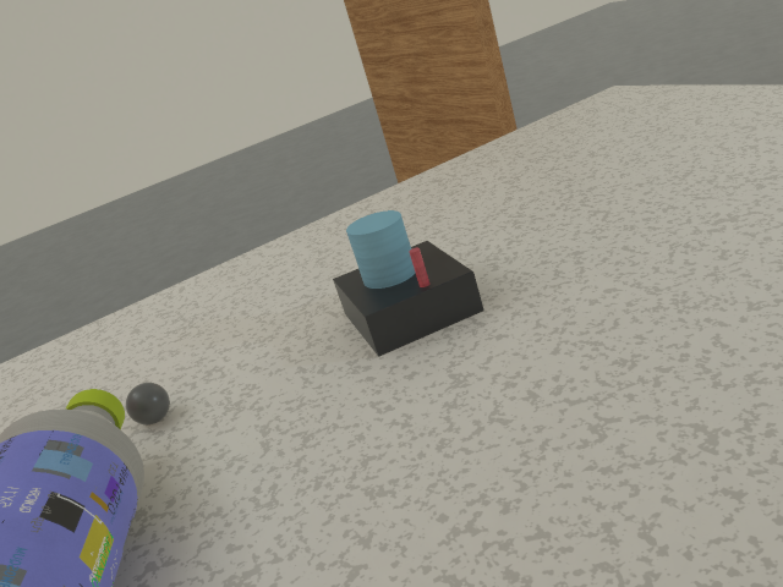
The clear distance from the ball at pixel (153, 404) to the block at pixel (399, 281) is 122 millimetres.
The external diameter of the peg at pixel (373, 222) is 35 millimetres.
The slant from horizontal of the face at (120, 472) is 81°.
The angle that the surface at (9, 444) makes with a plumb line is 85°.
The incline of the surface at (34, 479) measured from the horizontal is 29°.
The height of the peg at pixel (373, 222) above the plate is 37 millimetres.
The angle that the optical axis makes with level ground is 24°.
